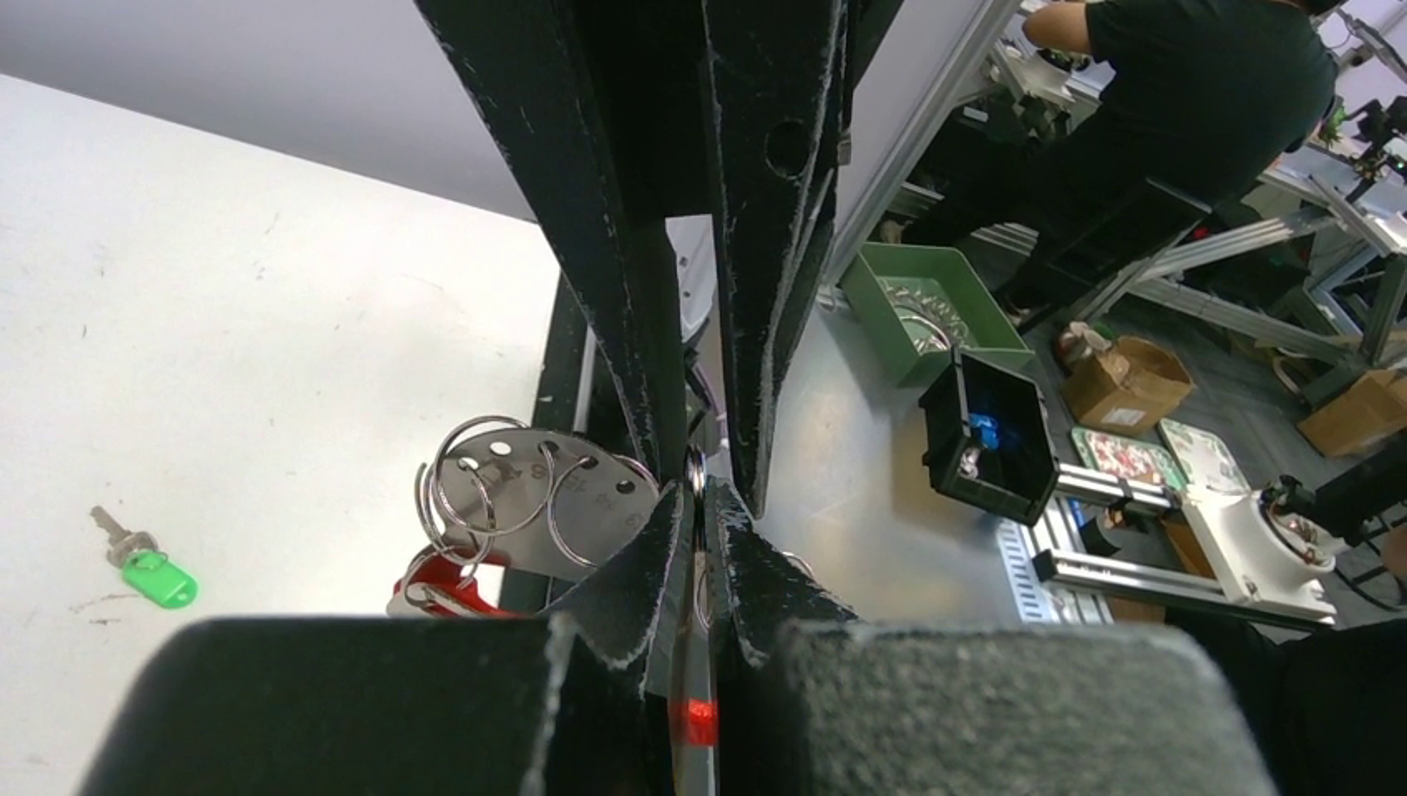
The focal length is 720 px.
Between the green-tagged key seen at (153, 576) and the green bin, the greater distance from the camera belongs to the green bin.
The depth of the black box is 0.741 metres.
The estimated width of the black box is 0.145 metres.
